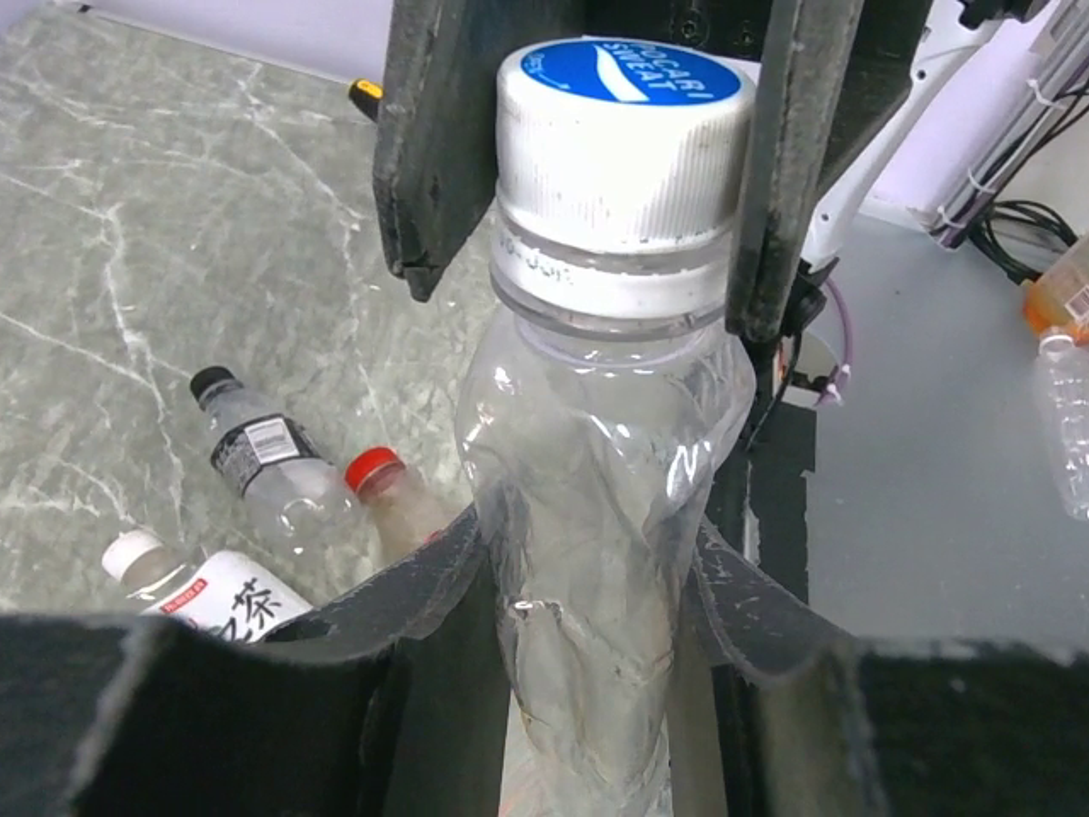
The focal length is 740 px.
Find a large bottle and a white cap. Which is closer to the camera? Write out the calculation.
Large bottle: pixel (604, 399), depth ≈ 9.3 cm
White cap: pixel (133, 543), depth ≈ 43.3 cm
Compare the depths: 9.3 < 43.3
Closer to the camera: large bottle
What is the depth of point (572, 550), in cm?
10.4
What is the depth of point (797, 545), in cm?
59.1
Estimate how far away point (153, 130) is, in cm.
68.1
